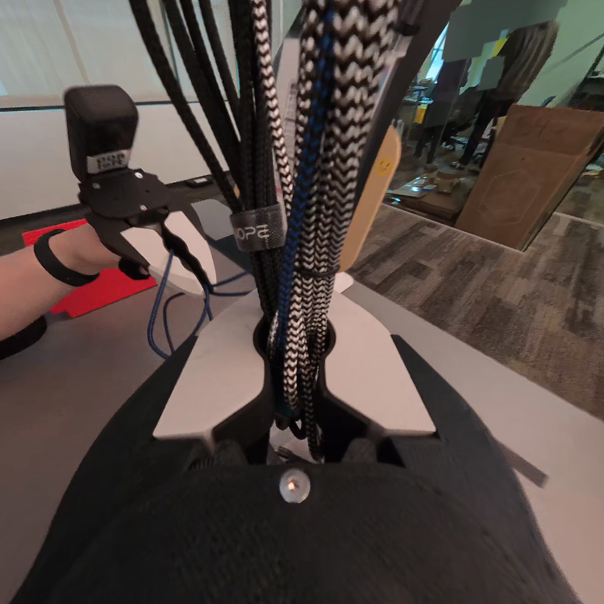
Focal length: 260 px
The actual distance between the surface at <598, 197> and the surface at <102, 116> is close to 518 centimeters.
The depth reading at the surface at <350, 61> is 4 centimeters.
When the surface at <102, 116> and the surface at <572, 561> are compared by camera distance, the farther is the surface at <572, 561>.
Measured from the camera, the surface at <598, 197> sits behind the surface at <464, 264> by 130 centimeters.
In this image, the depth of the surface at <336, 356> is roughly 8 centimeters.
